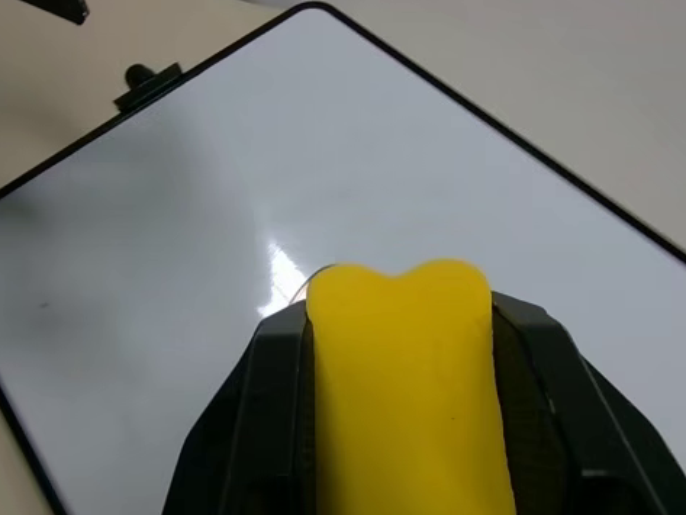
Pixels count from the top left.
- camera to the spot at pixel <419, 293> distance pls
I need it in inches.
- It's about 4 inches away.
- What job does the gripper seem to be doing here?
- It seems to be working at a whiteboard, possibly wiping it.
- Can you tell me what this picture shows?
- A rounded yellow piece sits between black gripper parts in front of a shiny white board with a black edge, against a beige background.
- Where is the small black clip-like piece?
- It is on the black edge of the white board.
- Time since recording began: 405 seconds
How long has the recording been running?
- 405 seconds
- How far into the scene is the spot seen at <414, 411>, counting from the camera in inches?
- Roughly 3 inches from the viewpoint.
- Let me know the depth of the spot at pixel <548, 360>. I need it in inches.
- 3 inches or so.
- Looking from the camera, how much further away is the spot at pixel <289, 316> than the spot at pixel <579, 405> in inches?
- by 1 inch
